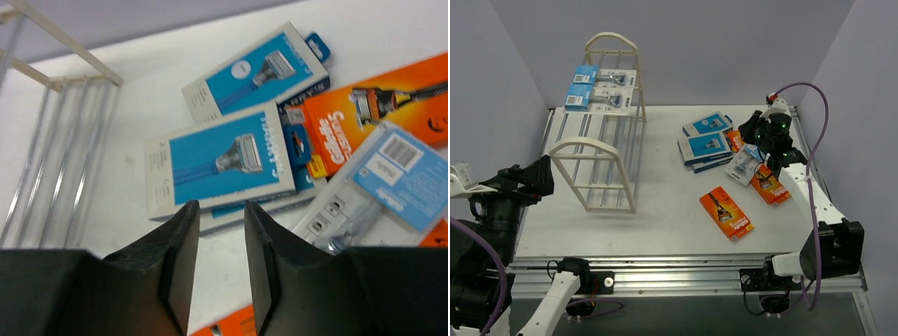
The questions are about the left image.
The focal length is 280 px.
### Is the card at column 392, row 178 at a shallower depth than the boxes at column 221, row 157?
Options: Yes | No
Yes

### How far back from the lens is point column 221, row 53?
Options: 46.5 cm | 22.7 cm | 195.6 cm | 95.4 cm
46.5 cm

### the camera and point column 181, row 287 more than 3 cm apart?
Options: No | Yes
Yes

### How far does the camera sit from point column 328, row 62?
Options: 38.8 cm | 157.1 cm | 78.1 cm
38.8 cm

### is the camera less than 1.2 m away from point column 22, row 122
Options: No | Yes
Yes

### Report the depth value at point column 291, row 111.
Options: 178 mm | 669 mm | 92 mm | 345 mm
345 mm

